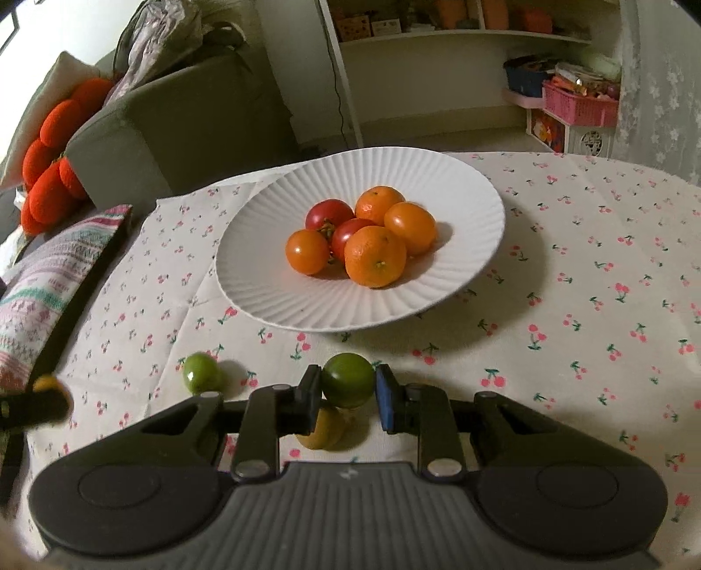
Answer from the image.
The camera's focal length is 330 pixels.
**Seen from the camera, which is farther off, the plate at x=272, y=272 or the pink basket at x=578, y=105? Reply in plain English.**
The pink basket is the farther one.

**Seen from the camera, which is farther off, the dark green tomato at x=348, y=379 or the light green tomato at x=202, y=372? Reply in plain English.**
The light green tomato is the farther one.

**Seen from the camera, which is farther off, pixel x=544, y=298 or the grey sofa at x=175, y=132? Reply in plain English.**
The grey sofa at x=175, y=132 is the farther one.

